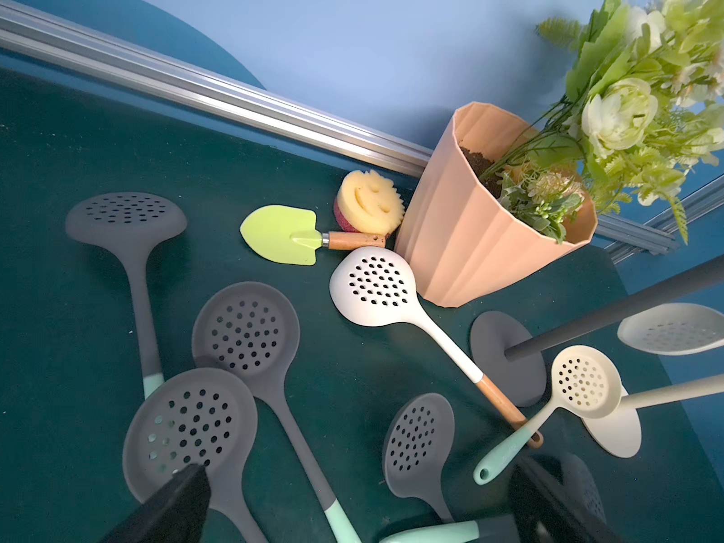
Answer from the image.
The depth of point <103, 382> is 0.251m.
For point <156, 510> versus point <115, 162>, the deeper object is point <115, 162>.
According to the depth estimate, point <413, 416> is 0.302m from the camera.
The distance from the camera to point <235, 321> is 0.281m.
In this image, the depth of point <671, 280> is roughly 0.282m.
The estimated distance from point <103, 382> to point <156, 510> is 0.261m.
